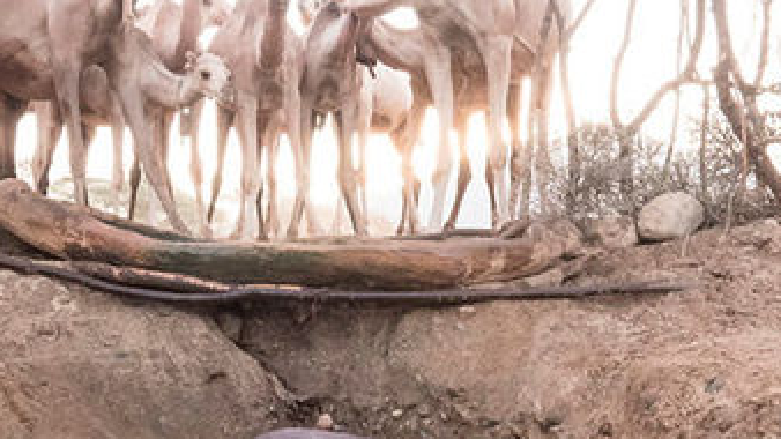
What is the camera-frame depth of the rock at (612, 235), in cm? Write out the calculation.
Opposite edges: (582, 234), (637, 231)
Real size across the line of sight ~ 28.6 cm
Apparent size = sqrt((637 - 582)**2 + (234 - 231)**2) = 55 px
Focal length ~ 1000 px
Depth = focal length * real size / apparent size = 1000 * 28.6 / 55 = 520.0 cm
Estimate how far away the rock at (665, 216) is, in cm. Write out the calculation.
Opposite edges: (635, 216), (705, 216)
Real size across the line of sight ~ 35.5 cm
Apparent size = 705 - 635 = 70 px
Depth = focal length * real size / apparent size = 1000 * 35.5 / 70 = 507.1 cm
